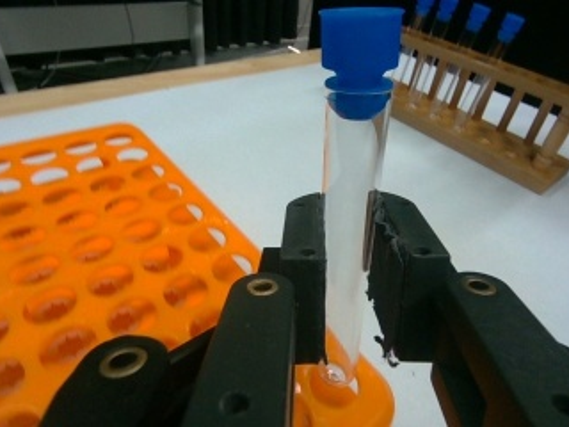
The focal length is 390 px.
Please tell me whether the orange plastic grid rack at 68,267 or the blue cap at 360,50 is farther from the camera.
Answer: orange plastic grid rack
Please tell me whether pixel 560,317 or pixel 246,150 is farther from the camera.
Answer: pixel 246,150
Please tell me whether pixel 162,333 or pixel 171,395 is farther from the camera.
Answer: pixel 162,333
Please tell me whether pixel 182,285 or pixel 137,159 is farther from the camera.
Answer: pixel 137,159
Measure pixel 246,150 to the orange plastic grid rack at 68,267, straight line. (Unit: millimetres)
Answer: 205
